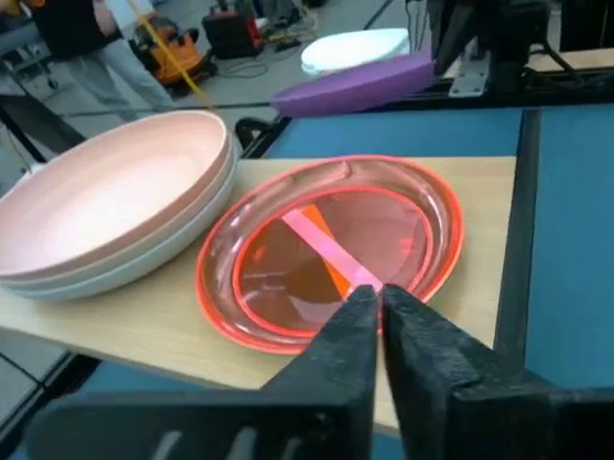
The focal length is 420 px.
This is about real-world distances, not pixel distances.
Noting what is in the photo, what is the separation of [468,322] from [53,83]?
5360 millimetres

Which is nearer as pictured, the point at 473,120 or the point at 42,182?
the point at 42,182

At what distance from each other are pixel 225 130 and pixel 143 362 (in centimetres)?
16.6

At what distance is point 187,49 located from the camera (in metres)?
3.652

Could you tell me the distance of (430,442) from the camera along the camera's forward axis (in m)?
0.066

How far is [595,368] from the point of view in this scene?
11.12 inches

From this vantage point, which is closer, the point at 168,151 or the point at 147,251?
the point at 147,251

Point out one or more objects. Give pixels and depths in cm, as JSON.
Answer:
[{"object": "translucent orange plate", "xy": [330, 249], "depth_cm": 24.6}]

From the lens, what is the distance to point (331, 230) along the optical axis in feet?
0.845

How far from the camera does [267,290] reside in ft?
0.776

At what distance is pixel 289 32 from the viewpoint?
13.272 ft

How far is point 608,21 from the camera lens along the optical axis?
0.724 m

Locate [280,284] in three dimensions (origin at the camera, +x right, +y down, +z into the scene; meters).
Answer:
(-0.014, 0.031, 0.238)

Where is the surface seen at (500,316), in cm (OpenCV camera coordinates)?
(7.3, 3.3, 14.9)

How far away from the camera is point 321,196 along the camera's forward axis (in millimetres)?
282

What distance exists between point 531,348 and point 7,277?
0.362 m

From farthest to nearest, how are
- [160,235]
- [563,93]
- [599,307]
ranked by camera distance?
[563,93] → [599,307] → [160,235]

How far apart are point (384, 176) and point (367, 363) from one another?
0.216 metres
